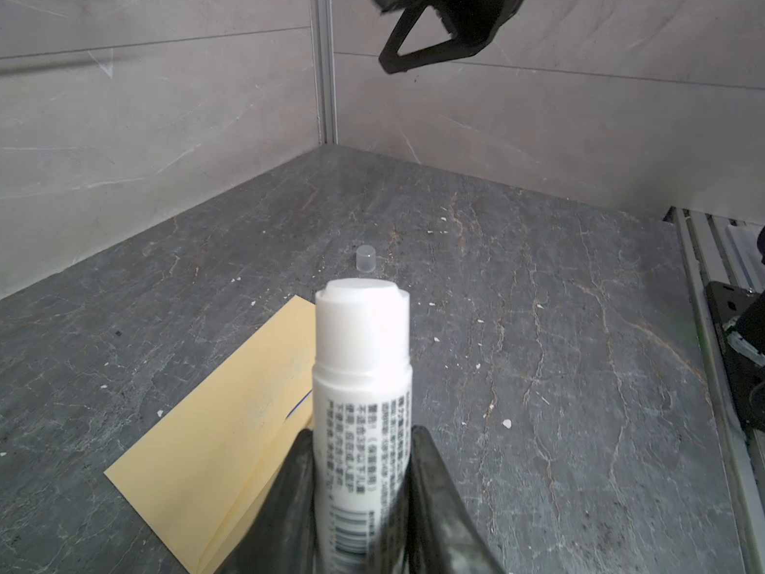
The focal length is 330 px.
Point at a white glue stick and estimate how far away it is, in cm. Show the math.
Location: (362, 372)
Edge pixels: (314, 426), (410, 426)
Size in the image = 410 - 314 = 96 px
Real size ≈ 2.2 cm
Distance = focal length × real size / size in the image = 330 × 2.2 / 96 = 7.6 cm
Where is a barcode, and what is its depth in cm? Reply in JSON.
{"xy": [349, 520], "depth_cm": 6.3}
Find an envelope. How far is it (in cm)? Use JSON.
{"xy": [196, 473], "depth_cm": 24.9}
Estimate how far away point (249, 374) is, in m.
0.314
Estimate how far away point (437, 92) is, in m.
0.682
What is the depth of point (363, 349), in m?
0.070
